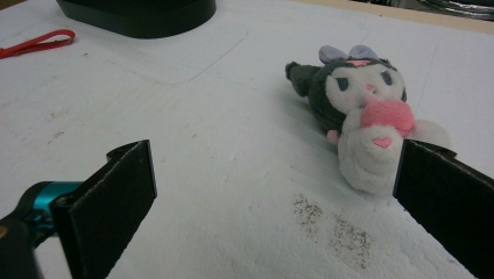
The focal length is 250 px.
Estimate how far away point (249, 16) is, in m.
0.350
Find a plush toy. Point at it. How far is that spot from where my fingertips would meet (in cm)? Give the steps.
Where the fingertips would meet: at (266, 153), depth ≈ 11.2 cm
Plush toy: at (354, 87), depth ≈ 16.0 cm
Forward = object depth - fingertip depth = 16.0 - 11.2 = 4.8 cm
Right of the fingertips ≈ 6.0 cm
Down from the fingertips ≈ -3.9 cm
Straight-line distance = √(forward² + right² + down²) = √(4.8² + 6.0² + (-3.9)²) = 8.6 cm
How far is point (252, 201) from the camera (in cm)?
16.8
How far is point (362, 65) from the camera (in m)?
0.170
